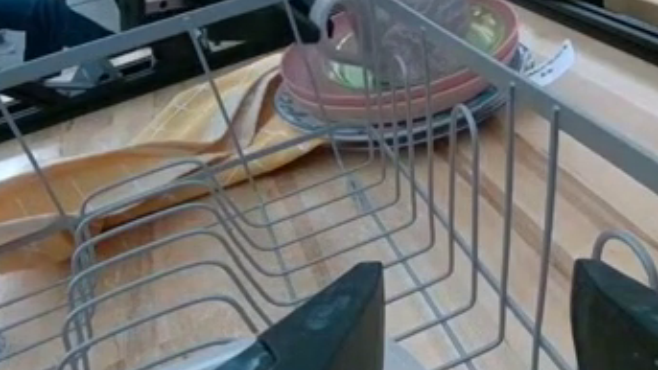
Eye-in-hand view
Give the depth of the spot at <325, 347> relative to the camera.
2.8 in.
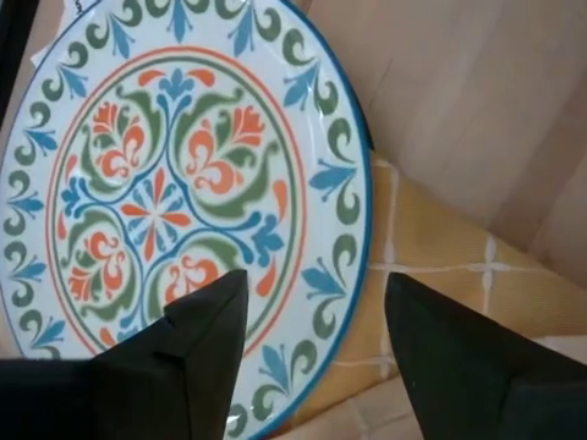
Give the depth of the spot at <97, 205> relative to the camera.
8.0 in.
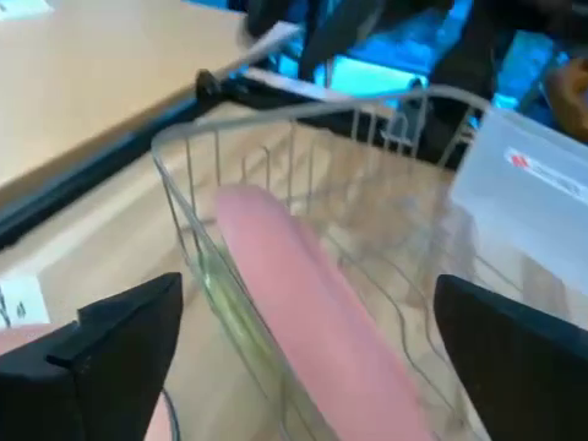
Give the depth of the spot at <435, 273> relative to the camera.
17.4 in.
